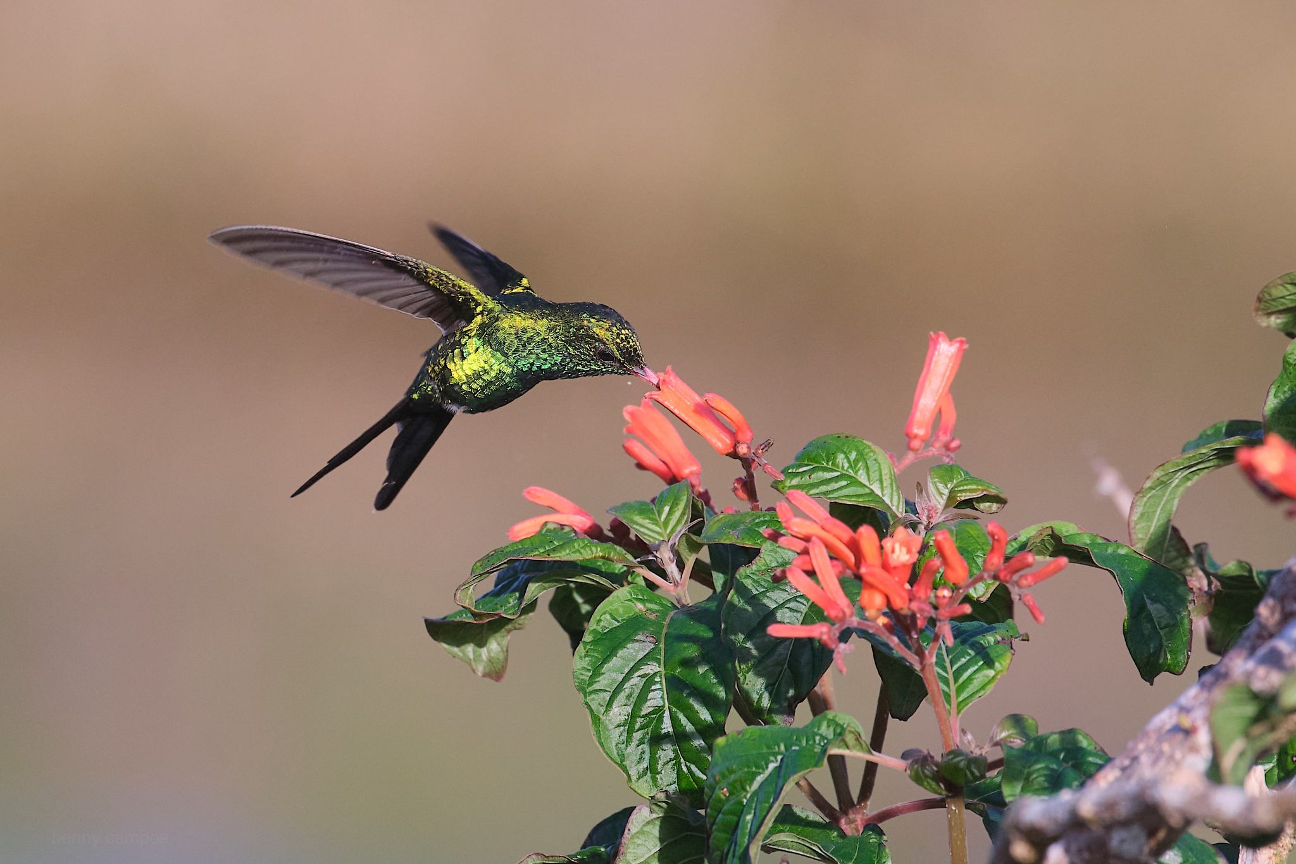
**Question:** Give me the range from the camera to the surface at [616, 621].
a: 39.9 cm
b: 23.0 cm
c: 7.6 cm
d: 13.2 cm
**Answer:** a

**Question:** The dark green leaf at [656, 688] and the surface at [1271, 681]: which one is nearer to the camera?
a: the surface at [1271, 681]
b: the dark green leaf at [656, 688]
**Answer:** a

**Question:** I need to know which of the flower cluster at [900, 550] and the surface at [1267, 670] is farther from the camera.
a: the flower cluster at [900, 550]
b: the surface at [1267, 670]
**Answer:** a

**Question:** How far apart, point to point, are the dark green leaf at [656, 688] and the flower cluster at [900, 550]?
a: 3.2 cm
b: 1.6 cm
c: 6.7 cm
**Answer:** c

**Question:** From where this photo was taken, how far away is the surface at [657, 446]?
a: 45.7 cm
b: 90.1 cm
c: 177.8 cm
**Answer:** a

